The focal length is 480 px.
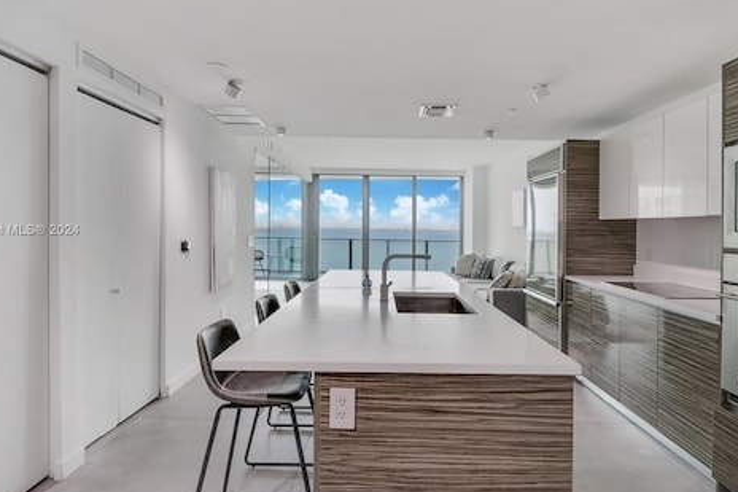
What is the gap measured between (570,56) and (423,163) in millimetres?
6251

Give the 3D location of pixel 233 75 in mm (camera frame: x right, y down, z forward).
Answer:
(-910, -1145, 3240)

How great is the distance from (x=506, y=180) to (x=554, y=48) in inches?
223

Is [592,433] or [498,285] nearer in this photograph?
[592,433]

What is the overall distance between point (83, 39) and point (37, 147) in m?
0.67

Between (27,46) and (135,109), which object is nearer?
(27,46)

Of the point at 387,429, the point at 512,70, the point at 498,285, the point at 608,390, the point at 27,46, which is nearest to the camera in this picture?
the point at 387,429

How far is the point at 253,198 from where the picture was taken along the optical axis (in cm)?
611

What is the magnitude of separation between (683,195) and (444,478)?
8.54 feet

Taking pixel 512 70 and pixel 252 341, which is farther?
pixel 512 70

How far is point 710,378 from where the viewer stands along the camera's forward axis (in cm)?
248

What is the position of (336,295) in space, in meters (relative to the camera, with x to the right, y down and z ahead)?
(-0.20, 0.31, 3.07)

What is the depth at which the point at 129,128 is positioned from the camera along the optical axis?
3.35 m

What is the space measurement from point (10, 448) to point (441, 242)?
8.83 meters

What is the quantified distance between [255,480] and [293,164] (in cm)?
633

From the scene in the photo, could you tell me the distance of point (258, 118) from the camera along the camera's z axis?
4482 mm

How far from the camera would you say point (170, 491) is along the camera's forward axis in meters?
2.55

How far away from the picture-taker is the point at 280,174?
7.90 m

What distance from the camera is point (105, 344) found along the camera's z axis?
3118mm

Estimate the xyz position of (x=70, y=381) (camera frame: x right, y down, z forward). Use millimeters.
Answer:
(-1602, 724, 2680)

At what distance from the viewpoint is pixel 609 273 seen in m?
4.31

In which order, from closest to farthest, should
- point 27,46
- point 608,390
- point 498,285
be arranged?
point 27,46
point 608,390
point 498,285

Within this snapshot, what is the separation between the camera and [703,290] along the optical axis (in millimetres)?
3347
